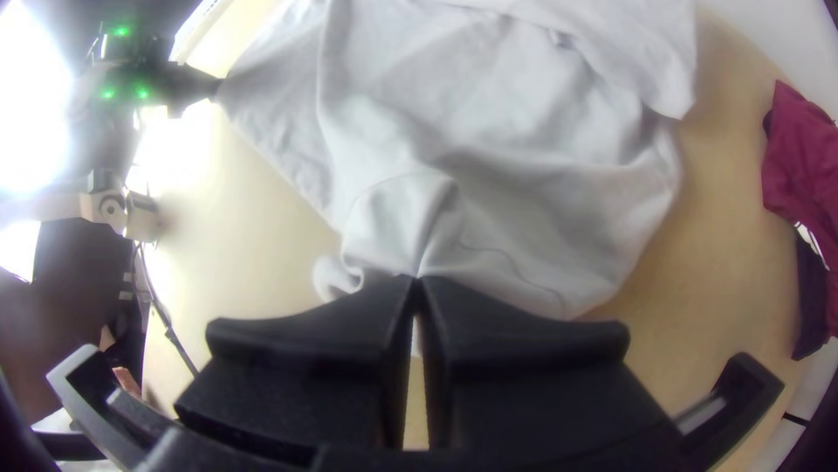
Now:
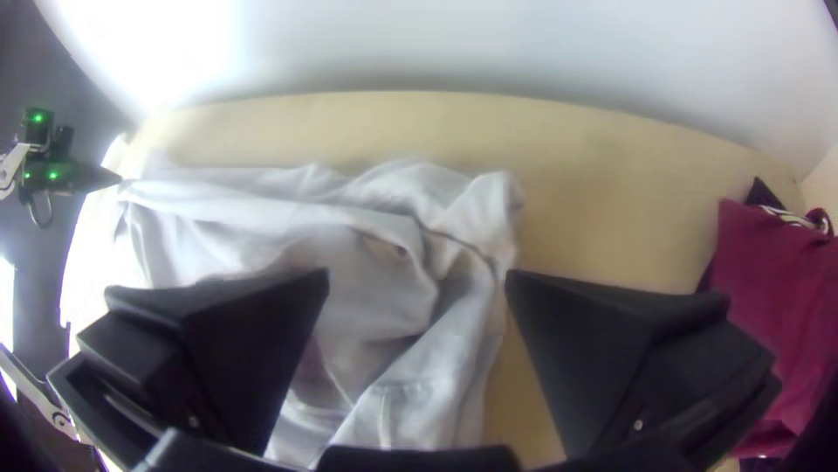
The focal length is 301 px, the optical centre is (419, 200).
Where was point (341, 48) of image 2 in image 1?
out of view
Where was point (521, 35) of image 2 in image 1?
out of view
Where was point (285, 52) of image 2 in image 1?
out of view
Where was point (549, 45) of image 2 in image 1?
out of view
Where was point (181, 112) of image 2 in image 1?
out of view
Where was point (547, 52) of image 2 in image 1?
out of view
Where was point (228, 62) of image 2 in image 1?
out of view
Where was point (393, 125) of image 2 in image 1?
out of view
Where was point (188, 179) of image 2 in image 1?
out of view
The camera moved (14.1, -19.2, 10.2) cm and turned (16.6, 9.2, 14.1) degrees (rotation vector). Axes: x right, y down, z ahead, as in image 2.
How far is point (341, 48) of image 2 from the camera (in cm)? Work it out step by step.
In image 1: out of view, so can't triangulate
Depth by eye: about 35.9 cm
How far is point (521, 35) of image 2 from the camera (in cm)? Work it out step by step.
In image 1: out of view, so can't triangulate
Depth by eye: about 27.8 cm
